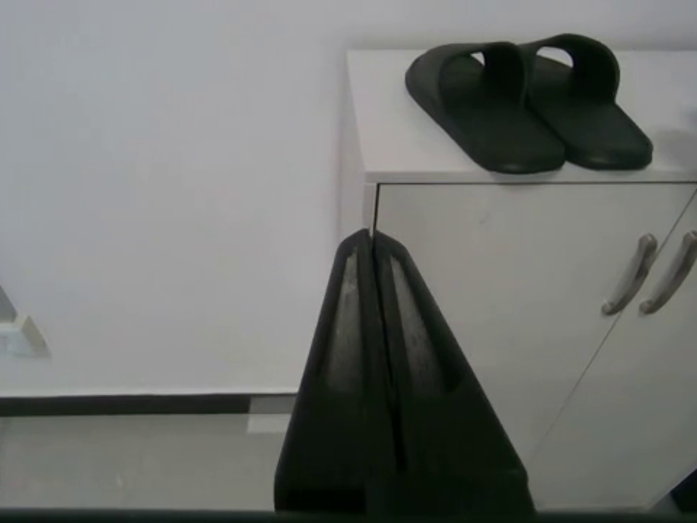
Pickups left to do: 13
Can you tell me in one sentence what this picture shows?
A dark gripper points toward a white cabinet with a pair of dark slide sandals on top, next to a white wall.
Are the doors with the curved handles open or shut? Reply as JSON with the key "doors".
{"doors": "shut"}
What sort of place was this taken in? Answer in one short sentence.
It is indoors, beside a plain white wall with a pale floor.
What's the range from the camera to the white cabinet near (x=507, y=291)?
38.7 cm
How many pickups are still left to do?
13 pickups
